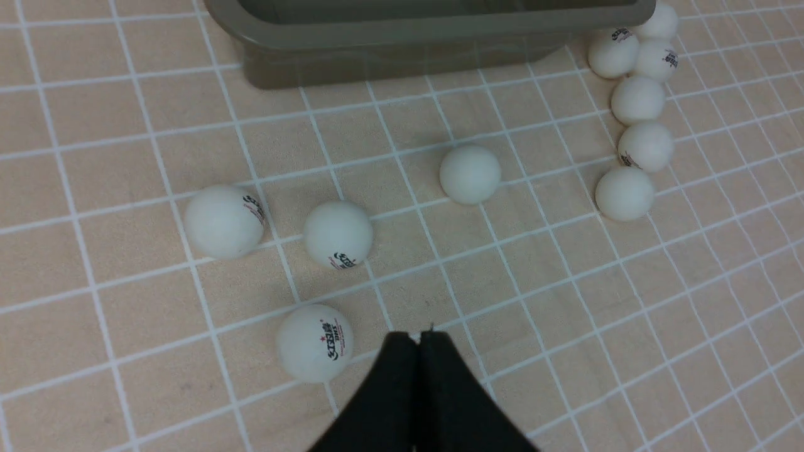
1. Does the ball near column 224, row 215 fit in 0.06 meters of space side to side?
Yep
2. The ball near column 224, row 215 is how far from the camera in meters?
Approximately 0.289 meters
